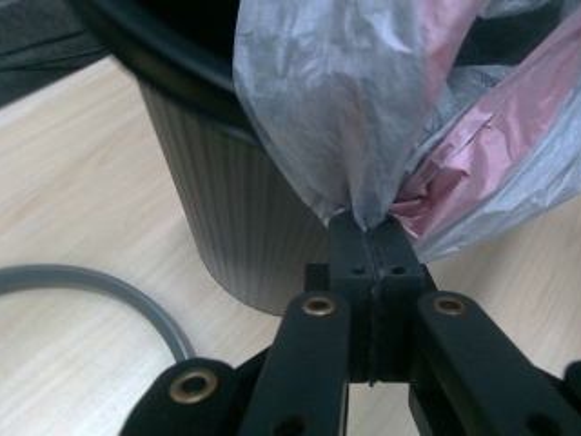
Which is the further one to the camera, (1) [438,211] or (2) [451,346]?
(1) [438,211]

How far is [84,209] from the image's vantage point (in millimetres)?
371

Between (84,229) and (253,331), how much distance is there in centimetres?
17.4

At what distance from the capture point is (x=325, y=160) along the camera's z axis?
10.0 centimetres

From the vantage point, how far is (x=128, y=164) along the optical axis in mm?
400

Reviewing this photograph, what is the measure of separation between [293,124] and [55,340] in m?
0.308

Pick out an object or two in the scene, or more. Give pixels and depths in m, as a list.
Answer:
- bin [231,208]: 0.194 m

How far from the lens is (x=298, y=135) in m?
0.096

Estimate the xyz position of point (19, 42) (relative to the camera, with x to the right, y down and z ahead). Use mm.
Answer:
(-871, -566, 1342)

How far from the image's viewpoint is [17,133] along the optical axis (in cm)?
40.0

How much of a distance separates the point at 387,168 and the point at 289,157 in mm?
27

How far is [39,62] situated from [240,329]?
4.478 feet

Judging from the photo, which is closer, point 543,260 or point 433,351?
point 433,351

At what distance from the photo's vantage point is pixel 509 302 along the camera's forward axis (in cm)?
37.9

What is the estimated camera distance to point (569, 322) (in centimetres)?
37.7

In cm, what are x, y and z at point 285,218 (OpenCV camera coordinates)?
(-0.2, 0.0, 18.4)

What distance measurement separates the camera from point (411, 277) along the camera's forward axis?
0.078m

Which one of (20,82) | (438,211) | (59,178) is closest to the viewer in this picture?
(438,211)
